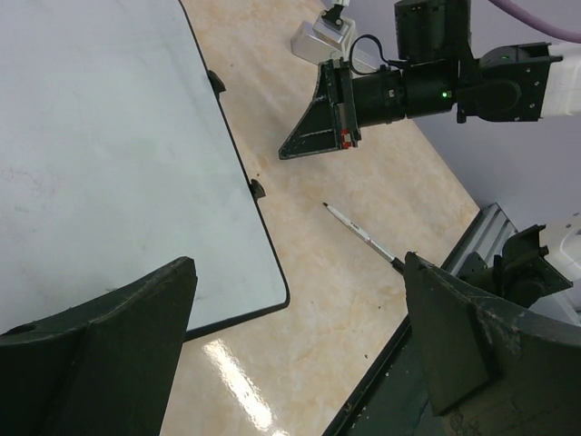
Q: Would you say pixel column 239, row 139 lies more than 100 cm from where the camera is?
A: no
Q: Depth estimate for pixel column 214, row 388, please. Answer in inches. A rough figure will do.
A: 12 in
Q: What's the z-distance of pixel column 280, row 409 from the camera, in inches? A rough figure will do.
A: 13 in
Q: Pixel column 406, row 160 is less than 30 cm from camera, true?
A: no
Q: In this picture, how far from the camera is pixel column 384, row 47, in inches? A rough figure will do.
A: 31 in
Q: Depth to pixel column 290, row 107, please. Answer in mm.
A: 539 mm
